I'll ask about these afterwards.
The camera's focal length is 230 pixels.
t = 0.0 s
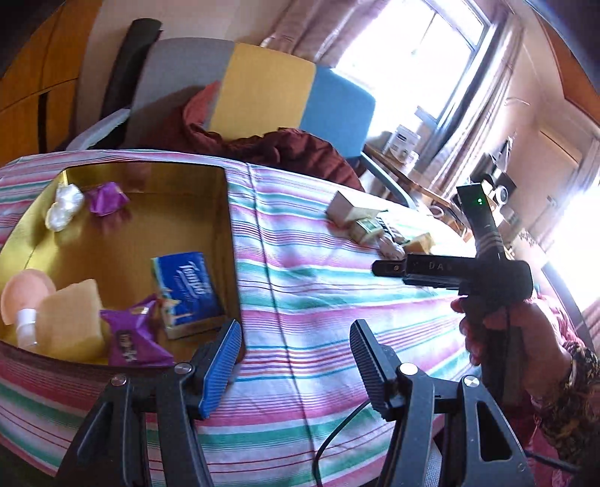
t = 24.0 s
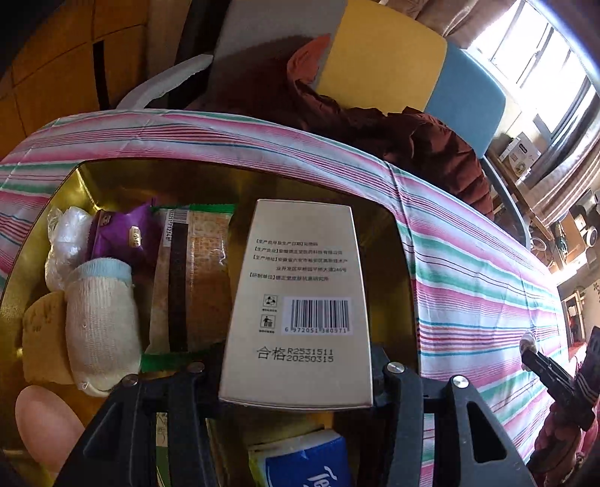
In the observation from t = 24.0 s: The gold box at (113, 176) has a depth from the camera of 143 millimeters.
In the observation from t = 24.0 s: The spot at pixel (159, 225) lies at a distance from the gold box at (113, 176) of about 87 millimeters.
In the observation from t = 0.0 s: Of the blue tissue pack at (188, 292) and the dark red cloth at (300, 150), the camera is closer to the blue tissue pack.
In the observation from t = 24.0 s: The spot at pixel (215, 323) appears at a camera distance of 116 millimeters.
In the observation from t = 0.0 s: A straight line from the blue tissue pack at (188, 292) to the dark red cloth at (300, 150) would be 604 millimeters long.
